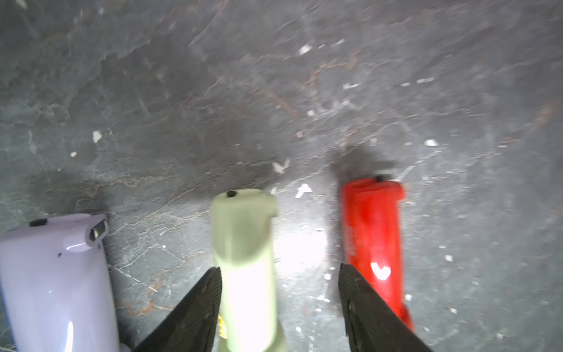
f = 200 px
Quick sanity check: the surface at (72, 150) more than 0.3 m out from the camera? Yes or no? no
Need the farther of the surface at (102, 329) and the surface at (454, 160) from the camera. surface at (454, 160)
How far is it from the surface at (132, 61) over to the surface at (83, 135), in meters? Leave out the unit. 0.050
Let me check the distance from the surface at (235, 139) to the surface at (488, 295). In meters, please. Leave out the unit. 0.289
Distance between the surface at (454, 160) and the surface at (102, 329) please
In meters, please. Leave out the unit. 0.276
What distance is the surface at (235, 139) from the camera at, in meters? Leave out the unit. 0.131
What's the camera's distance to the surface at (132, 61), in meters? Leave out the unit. 0.114
